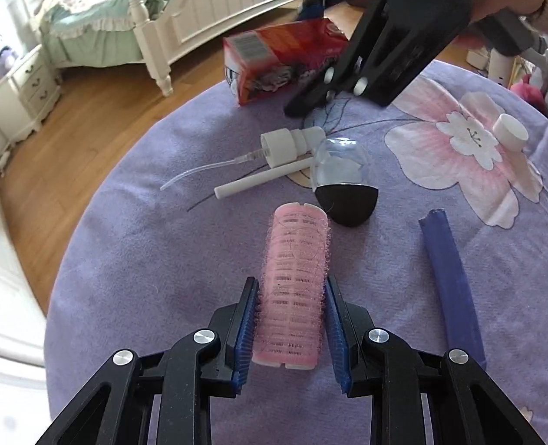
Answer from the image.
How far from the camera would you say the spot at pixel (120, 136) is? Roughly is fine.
112 cm
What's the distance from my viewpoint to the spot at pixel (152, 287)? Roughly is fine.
13 cm
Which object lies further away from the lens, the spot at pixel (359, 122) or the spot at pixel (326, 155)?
the spot at pixel (359, 122)
